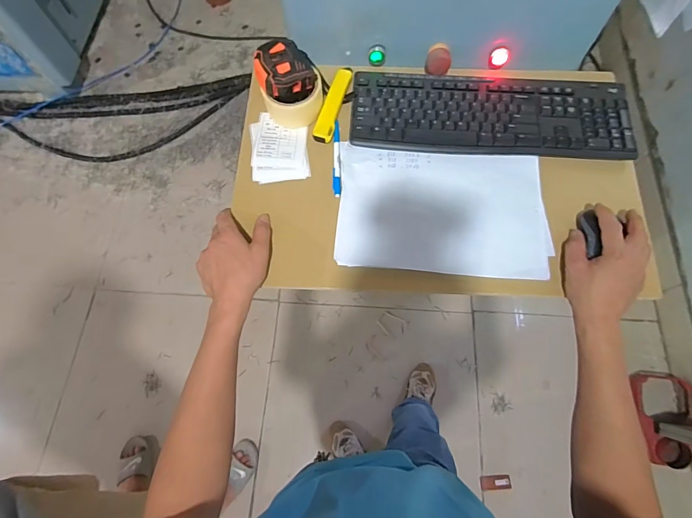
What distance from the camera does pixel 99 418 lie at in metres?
1.492

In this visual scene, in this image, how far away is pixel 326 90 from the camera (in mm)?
627

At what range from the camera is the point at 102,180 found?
72.07 inches

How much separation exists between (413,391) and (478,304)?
44.6cm

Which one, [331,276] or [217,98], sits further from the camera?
[217,98]

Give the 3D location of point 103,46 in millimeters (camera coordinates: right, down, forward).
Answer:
(-1353, -1184, 2148)

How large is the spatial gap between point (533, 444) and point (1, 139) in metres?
2.728

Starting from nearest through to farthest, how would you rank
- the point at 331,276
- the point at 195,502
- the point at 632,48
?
the point at 195,502
the point at 331,276
the point at 632,48

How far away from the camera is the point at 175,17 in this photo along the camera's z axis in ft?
7.044

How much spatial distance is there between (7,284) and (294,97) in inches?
72.85

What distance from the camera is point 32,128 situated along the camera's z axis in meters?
1.929

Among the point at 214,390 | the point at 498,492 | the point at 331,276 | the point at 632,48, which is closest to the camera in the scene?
the point at 214,390

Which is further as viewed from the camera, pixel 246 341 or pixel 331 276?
pixel 246 341

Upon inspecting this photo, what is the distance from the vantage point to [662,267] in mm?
1522

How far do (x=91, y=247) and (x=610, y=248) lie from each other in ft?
6.429

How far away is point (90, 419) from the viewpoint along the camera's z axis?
1.493 metres

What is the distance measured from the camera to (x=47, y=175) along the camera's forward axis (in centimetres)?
183.8

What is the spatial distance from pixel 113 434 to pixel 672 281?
221.5cm

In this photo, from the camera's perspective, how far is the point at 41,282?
169.5 centimetres

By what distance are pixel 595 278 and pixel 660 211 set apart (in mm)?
1445

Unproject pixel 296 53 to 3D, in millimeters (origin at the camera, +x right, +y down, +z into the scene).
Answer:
(-73, -303, 568)

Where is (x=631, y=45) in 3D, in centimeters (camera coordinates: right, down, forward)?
(128.6, -96.3, 173.8)

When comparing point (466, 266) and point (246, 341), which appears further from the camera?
point (246, 341)
